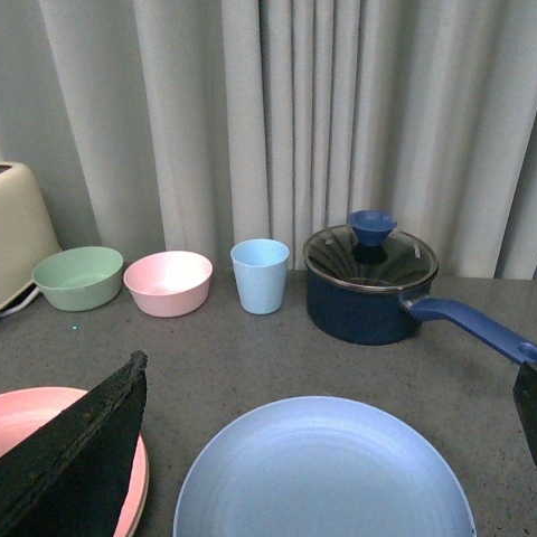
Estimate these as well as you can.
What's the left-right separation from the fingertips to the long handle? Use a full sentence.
The TCP must translate sideways to align with the long handle, by 0.165 m to the right.

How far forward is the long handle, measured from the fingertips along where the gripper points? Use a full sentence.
For the fingertips to be even with the long handle, the arm must advance 0.275 m.

